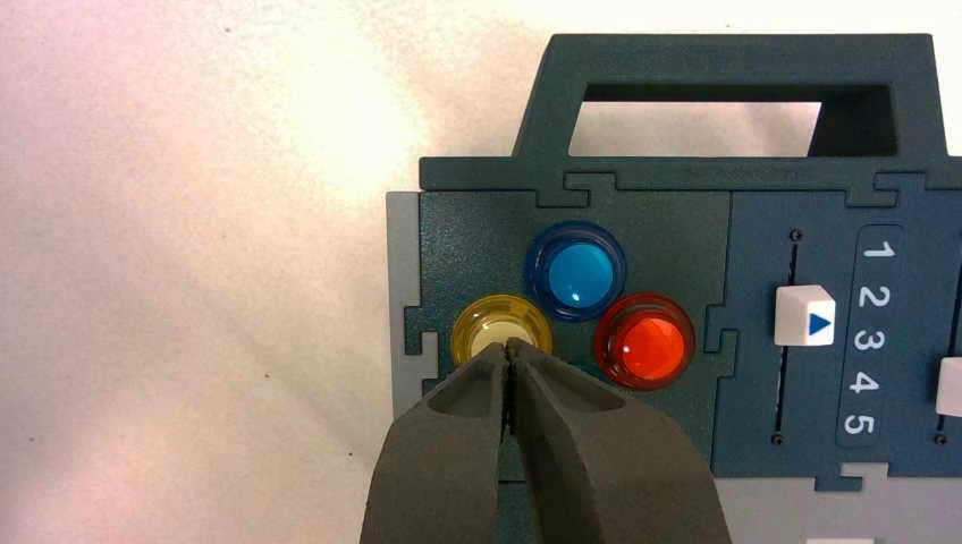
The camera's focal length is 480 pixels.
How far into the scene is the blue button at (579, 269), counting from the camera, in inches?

approx. 5.9 in

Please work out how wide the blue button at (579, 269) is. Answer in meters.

approx. 0.020 m

